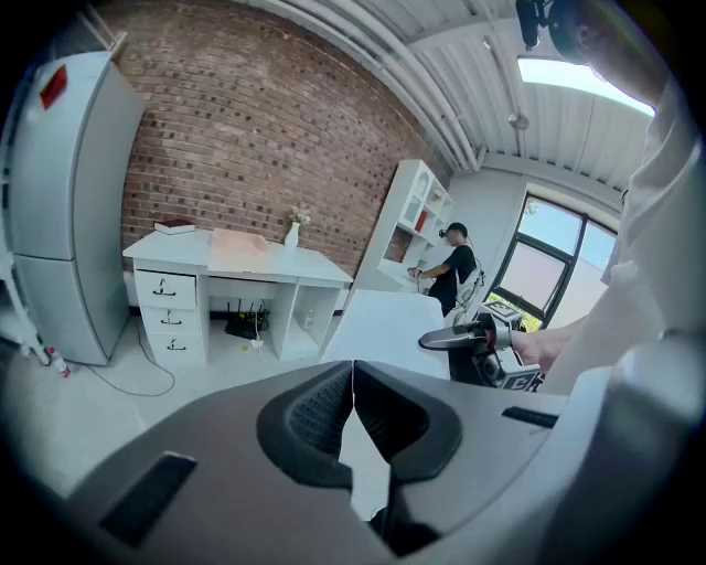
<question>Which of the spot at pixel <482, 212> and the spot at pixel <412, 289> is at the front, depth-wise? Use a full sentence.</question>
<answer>Between the spot at pixel <482, 212> and the spot at pixel <412, 289>, the one more in the foreground is the spot at pixel <412, 289>.</answer>
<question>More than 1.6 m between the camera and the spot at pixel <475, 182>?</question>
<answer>yes</answer>
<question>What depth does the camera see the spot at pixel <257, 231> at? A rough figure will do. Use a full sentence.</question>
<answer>Looking through the camera, the spot at pixel <257, 231> is about 1.2 m away.</answer>
